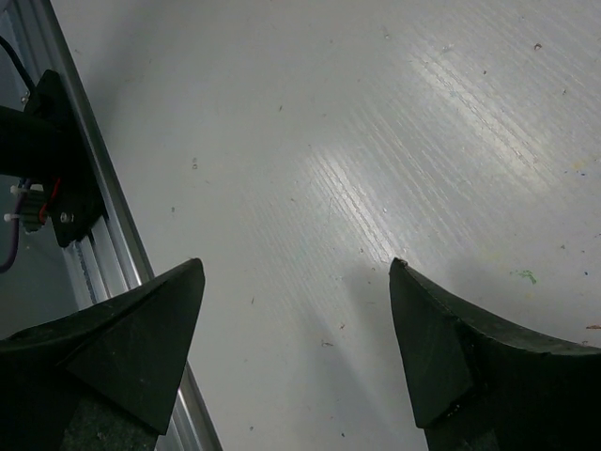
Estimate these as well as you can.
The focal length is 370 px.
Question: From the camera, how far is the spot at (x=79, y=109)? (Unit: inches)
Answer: 14.7 inches

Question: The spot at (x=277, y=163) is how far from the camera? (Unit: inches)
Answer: 9.4 inches

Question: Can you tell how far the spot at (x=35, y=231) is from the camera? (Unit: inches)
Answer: 16.1 inches

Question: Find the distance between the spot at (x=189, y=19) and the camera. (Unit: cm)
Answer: 29.9 centimetres

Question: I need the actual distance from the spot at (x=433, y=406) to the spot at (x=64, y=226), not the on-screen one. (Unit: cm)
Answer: 37.7 centimetres

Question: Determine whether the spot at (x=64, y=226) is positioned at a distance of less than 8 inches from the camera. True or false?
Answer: false

